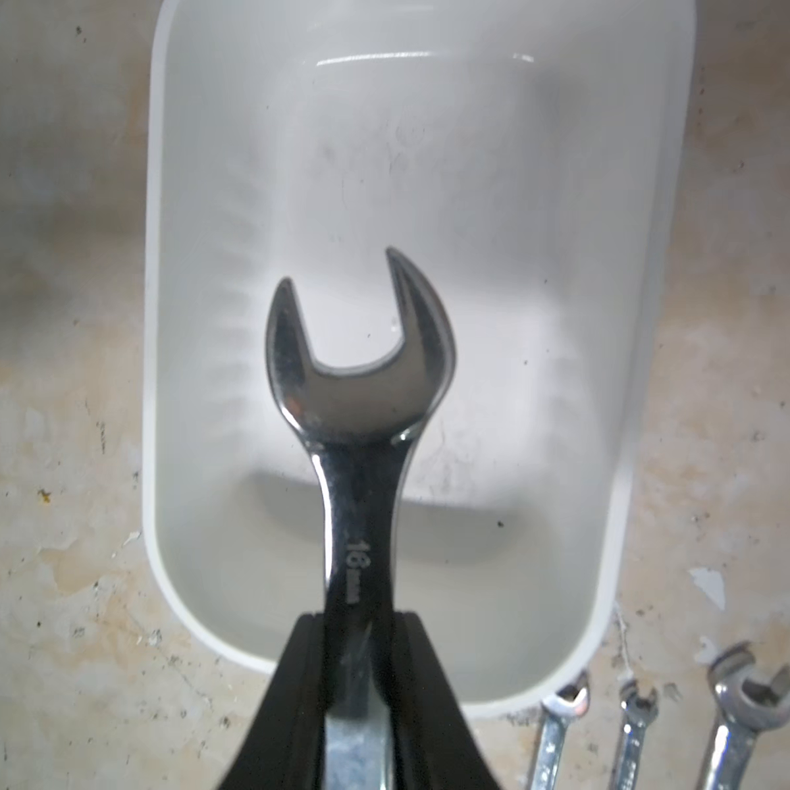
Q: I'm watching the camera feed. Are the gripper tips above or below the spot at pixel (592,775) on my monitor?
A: Above.
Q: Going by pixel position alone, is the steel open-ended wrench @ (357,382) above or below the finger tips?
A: Above.
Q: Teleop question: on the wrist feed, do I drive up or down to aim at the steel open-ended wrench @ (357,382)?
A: Up.
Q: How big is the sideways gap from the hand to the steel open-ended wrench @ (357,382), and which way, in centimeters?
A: 0.4 cm right.
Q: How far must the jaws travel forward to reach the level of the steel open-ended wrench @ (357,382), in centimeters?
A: About 1.1 cm.
